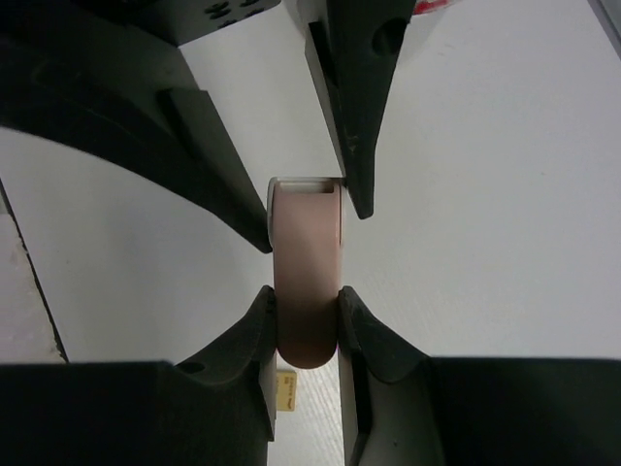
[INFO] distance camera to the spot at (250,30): 15.5 in
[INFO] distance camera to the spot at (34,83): 2.2 in
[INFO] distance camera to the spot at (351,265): 14.5 in
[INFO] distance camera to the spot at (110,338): 12.7 in
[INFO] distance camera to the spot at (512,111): 17.0 in
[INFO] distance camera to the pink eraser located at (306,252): 4.8 in
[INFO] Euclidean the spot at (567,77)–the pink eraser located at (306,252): 19.3 in
